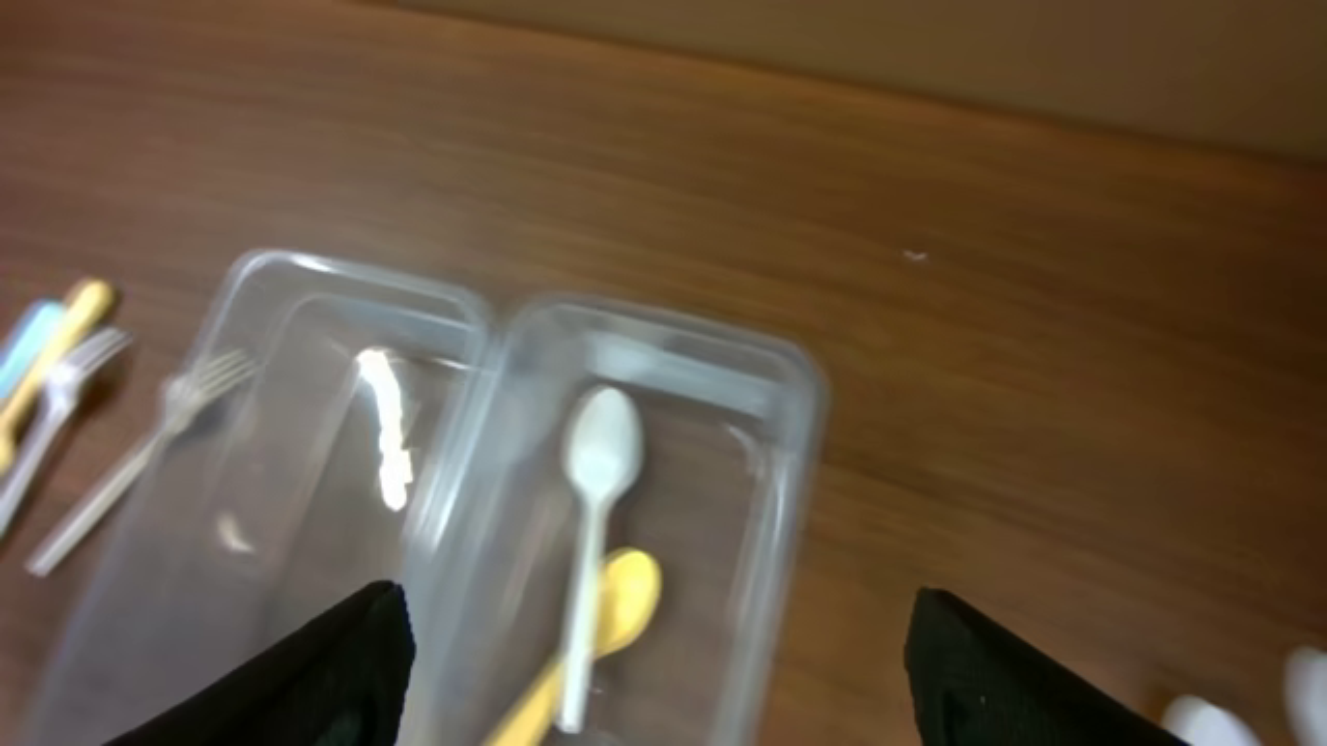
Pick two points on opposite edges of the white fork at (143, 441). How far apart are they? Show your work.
Physical size: about 14.8 cm
Opposite edges: (43, 540), (237, 350)
Size in pixels = sqrt((237 - 43)^2 + (540 - 350)^2) = 272 px
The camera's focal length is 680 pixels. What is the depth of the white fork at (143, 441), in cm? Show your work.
Depth = focal length * physical size / size in pixels = 680 * 14.8 / 272 = 37.0 cm
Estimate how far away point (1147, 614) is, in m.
0.31
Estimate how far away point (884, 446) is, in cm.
34.6
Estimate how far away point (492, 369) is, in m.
0.38
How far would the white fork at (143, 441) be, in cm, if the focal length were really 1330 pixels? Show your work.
Depth = focal length * physical size / size in pixels = 1330 * 14.8 / 272 = 72.4 cm
